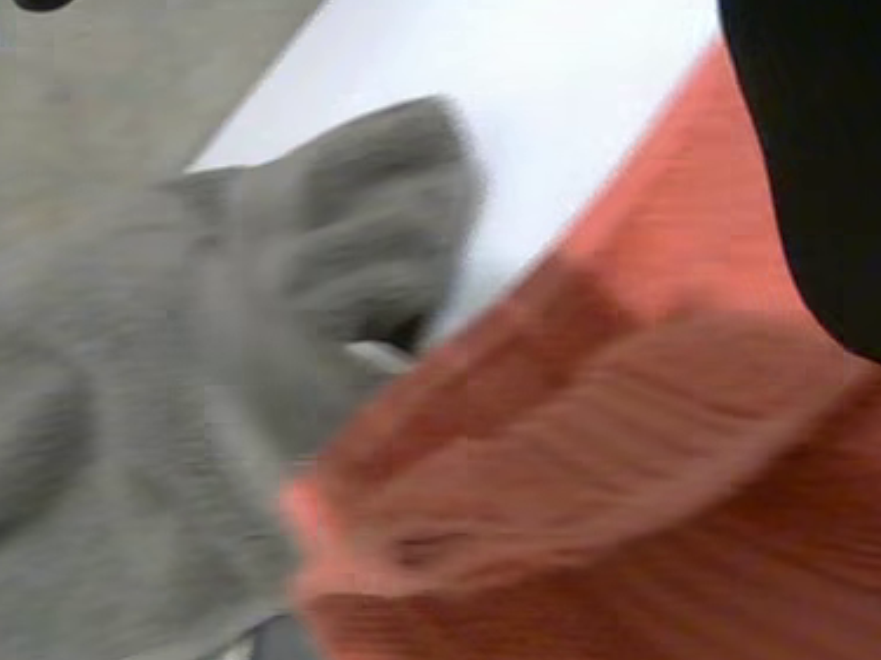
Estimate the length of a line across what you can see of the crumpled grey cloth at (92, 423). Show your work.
Real size ≈ 13.9 cm
Endpoints: (4, 264), (219, 652)
Size in pixels = √((219 − 4)² + (652 − 264)²) = 444 px
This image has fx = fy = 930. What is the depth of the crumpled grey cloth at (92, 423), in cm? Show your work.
Depth = focal length × real size / size in pixels = 930 × 13.9 / 444 = 29.1 cm
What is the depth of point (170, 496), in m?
0.27
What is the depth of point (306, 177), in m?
0.32
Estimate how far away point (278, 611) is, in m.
0.26
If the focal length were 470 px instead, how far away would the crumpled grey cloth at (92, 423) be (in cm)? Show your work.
Depth = focal length × real size / size in pixels = 470 × 13.9 / 444 = 14.7 cm
